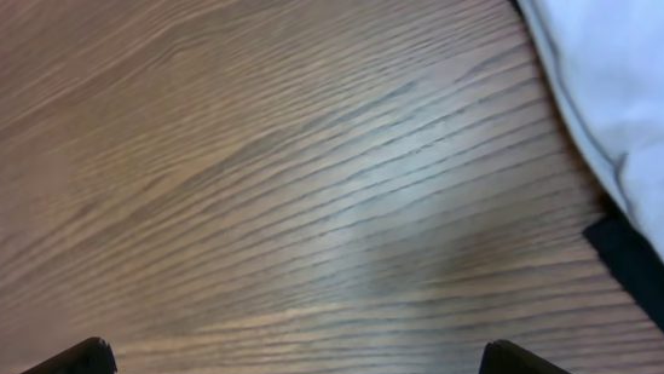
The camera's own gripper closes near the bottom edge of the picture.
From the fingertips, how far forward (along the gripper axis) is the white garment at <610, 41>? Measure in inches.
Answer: Approximately 4.5 in
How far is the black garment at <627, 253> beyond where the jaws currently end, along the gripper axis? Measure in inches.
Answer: Approximately 3.9 in
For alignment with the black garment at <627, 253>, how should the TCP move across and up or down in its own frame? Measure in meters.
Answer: Right: 0.164 m; down: 0.026 m
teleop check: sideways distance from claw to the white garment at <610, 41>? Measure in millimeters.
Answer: Right: 136 mm
